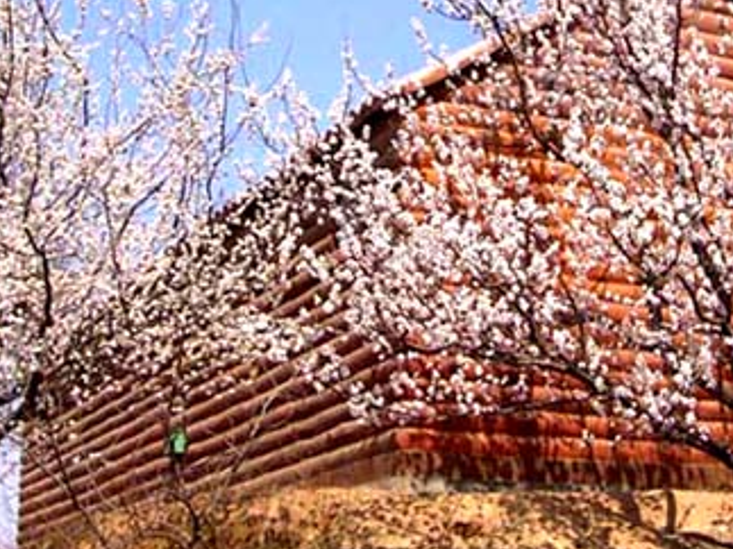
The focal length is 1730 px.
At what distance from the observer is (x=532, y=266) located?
13.6 m

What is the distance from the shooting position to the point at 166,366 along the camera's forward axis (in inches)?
699

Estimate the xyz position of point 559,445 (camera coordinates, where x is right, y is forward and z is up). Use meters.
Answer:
(1.68, 15.10, -1.50)

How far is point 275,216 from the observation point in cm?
1668

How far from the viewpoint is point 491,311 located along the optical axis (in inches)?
529

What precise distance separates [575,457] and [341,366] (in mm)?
2222

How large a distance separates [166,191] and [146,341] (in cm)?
159

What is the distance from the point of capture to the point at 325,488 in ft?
50.3

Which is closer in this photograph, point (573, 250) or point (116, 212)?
point (573, 250)

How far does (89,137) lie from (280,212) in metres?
2.22

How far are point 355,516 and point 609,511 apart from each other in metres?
2.15

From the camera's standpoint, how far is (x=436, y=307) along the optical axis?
13958mm

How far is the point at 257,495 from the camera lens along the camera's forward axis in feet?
53.5

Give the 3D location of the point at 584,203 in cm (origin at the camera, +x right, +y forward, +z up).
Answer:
(174, 1372, 57)

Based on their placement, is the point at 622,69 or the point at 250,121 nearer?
the point at 622,69

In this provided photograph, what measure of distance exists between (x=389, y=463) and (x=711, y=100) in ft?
13.4

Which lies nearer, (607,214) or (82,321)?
(607,214)

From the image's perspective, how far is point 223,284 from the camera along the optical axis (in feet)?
55.6

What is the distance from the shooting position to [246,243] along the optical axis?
679 inches

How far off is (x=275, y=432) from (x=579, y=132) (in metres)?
4.87

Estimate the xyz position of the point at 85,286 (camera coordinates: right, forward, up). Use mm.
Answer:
(-2705, 17155, -111)
